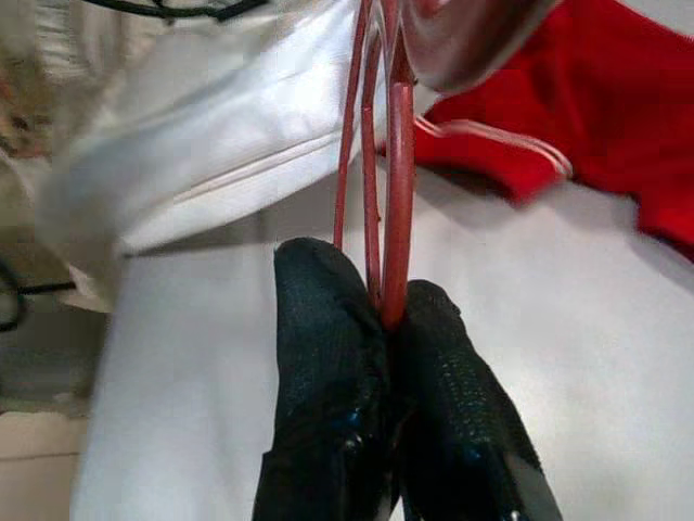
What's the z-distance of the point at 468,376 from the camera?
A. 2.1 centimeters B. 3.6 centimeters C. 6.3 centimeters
C. 6.3 centimeters
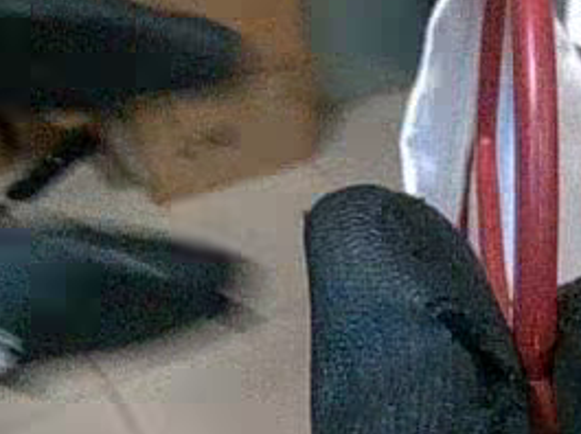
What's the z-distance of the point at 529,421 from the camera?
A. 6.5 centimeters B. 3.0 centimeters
A. 6.5 centimeters
